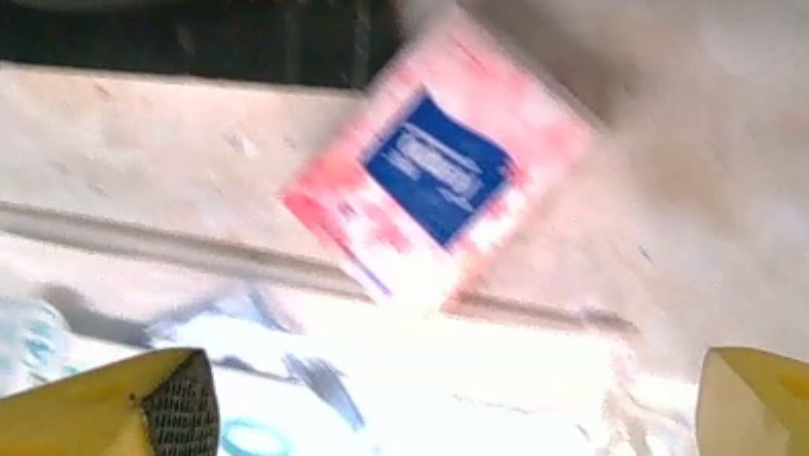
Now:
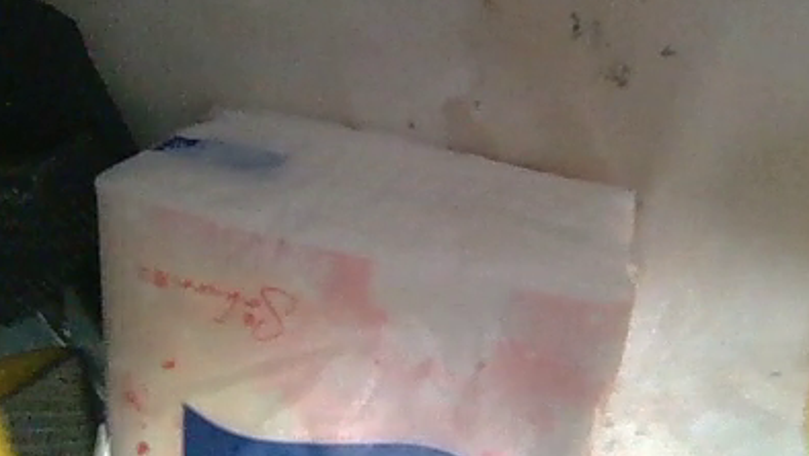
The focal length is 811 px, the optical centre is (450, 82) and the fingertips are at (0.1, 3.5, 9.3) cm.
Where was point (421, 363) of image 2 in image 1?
[522, 118]
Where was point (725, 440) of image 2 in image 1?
[576, 268]
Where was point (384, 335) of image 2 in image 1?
[519, 103]
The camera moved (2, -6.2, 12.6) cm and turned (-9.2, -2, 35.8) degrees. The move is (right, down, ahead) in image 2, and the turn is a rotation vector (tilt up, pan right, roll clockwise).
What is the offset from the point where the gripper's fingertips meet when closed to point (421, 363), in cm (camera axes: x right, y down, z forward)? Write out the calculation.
In image 1: (522, 118)
Lens distortion: small
Corrected for the turn = (522, 118) rotated by (9.2, 2, -35.8) degrees = (517, -63)
Shift in y = -63 − 363 = -426 px
Pixels from centre = -63 − 82 = -145 px
Depth = (focal length × move down − pixels from centre × move ahead) ÷ shift = (811 × (-6.2) − (-145) × 12.6) ÷ (-426) = (-5028.2 − (-1827)) ÷ (-426) = -3201.2 ÷ (-426) = 7.5 cm
Right of the camera = (x − centre x) × depth ÷ focal length = (421 − 450) × 7.5 ÷ 811 = -0.3 cm
Down from the camera = (y − centre y) × depth ÷ focal length = (363 − 82) × 7.5 ÷ 811 = 2.6 cm
From the fingertips = (right, down, depth) − fingertips = (-0.3, 2.6, 7.5) − (0.1, 3.5, 9.3) = (-0.4, -0.9, -1.8) cm
Between the fingers? maybe
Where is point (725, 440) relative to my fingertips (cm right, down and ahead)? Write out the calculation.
In image 1: (576, 268)
Lens distortion: small
Corrected for the turn = (576, 268) rotated by (9.2, 2, -35.8) degrees = (647, 28)
Shift in y = 28 − 440 = -412 px
Pixels from centre = 28 − 82 = -54 px
Depth = (focal length × move down − pixels from centre × move ahead) ÷ shift = (811 × (-6.2) − (-54) × 12.6) ÷ (-412) = (-5028.2 − (-680.4)) ÷ (-412) = -4347.8 ÷ (-412) = 10.6 cm
Right of the camera = (x − centre x) × depth ÷ focal length = (725 − 450) × 10.6 ÷ 811 = 3.6 cm
Down from the camera = (y − centre y) × depth ÷ focal length = (440 − 82) × 10.6 ÷ 811 = 4.7 cm
From the fingertips = (right, down, depth) − fingertips = (3.6, 4.7, 10.6) − (0.1, 3.5, 9.3) = (3.5, 1.2, 1.3) cm
Between the fingers? maybe
